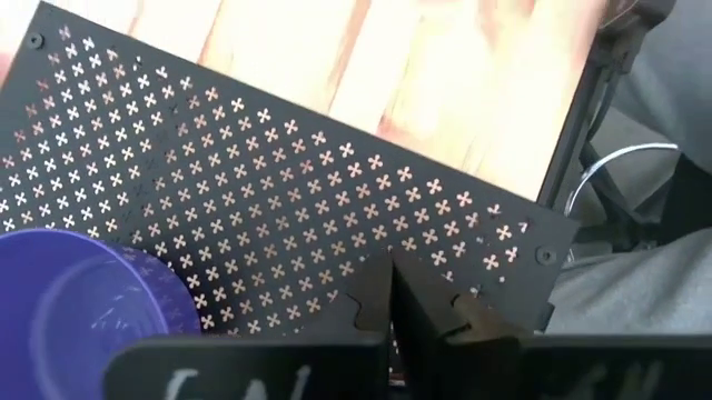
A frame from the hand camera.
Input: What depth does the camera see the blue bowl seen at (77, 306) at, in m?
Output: 0.191 m
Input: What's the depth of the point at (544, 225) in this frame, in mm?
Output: 180 mm
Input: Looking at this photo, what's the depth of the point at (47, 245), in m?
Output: 0.161 m
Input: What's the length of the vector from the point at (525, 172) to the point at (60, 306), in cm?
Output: 34.2 cm
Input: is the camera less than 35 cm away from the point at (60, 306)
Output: yep
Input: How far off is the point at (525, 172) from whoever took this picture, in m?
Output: 0.318 m
